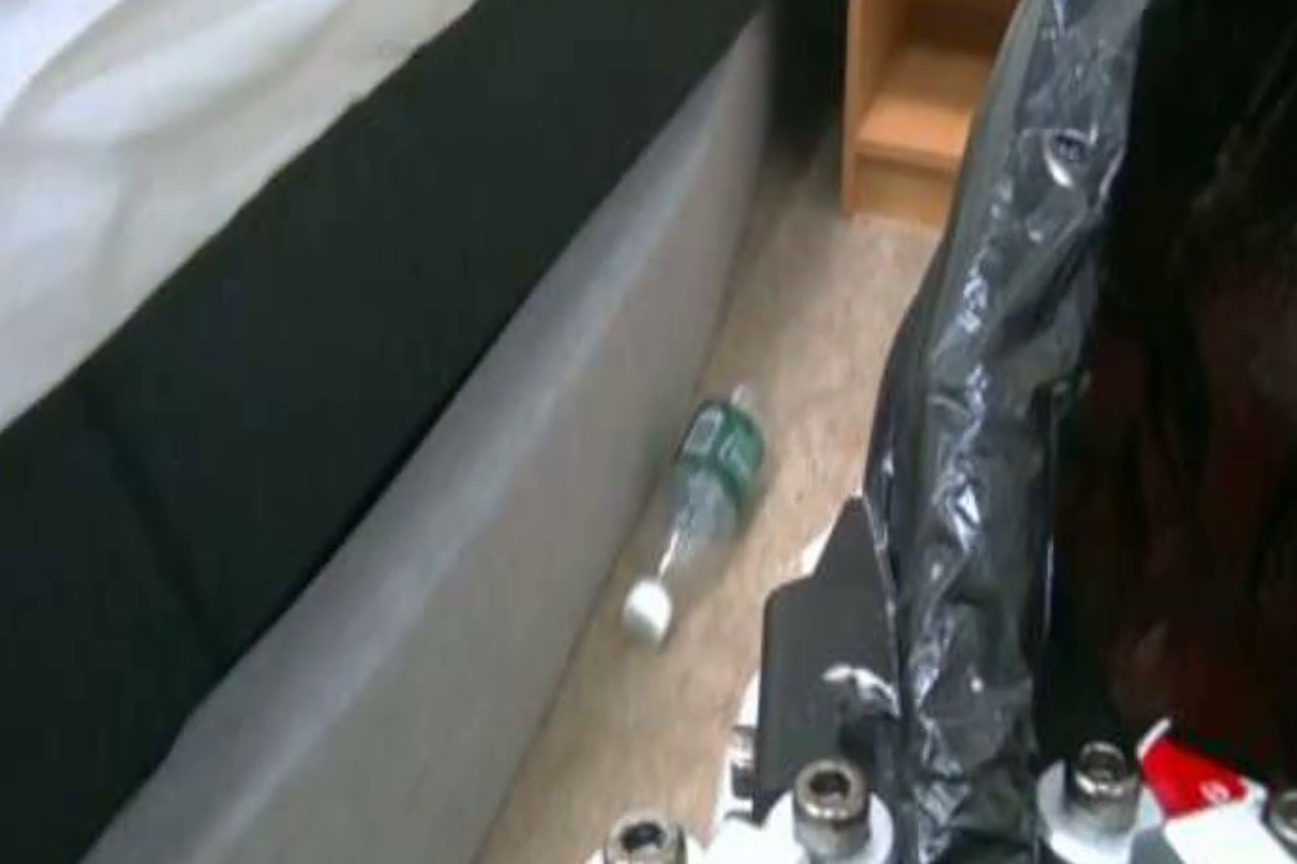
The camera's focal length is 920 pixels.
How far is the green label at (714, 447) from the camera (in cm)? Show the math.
Real span ≈ 5.4 cm
Opposite edges: (686, 433), (758, 469)
Apparent span = √((758 - 686)² + (469 - 433)²) = 80 px
Depth = focal length · real span / apparent span = 920 · 5.4 / 80 = 62.1 cm
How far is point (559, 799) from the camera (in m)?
0.540
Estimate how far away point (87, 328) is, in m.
0.255
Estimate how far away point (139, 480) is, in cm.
29.5
